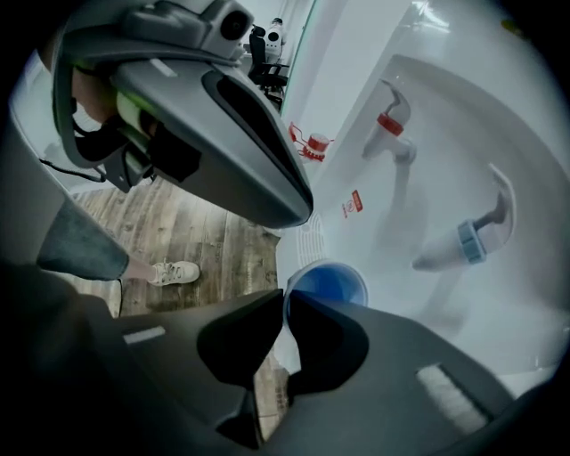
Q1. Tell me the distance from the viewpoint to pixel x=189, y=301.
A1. Approximately 484 millimetres.

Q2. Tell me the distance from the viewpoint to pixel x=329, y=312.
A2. Approximately 65 millimetres.

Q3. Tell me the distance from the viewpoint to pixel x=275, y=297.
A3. Approximately 96 millimetres.

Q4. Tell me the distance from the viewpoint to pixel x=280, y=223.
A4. Approximately 66 millimetres.

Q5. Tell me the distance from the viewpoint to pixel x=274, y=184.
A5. Approximately 50 millimetres.

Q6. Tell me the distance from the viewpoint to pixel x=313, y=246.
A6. Approximately 256 millimetres.

